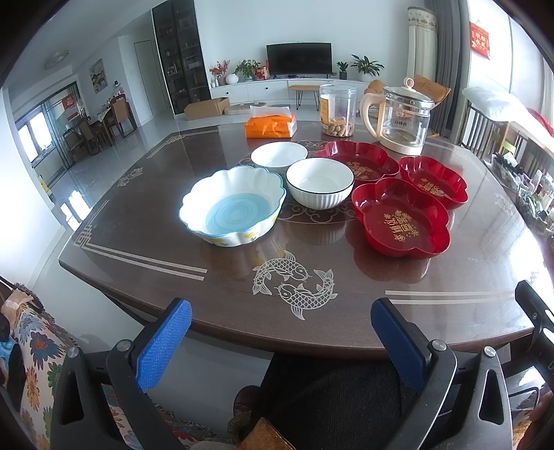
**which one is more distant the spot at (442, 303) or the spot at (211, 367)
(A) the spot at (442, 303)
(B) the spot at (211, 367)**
(B) the spot at (211, 367)

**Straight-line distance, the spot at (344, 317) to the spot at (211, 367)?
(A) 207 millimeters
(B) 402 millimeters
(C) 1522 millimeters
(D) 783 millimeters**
(D) 783 millimeters

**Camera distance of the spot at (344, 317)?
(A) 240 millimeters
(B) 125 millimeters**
(A) 240 millimeters

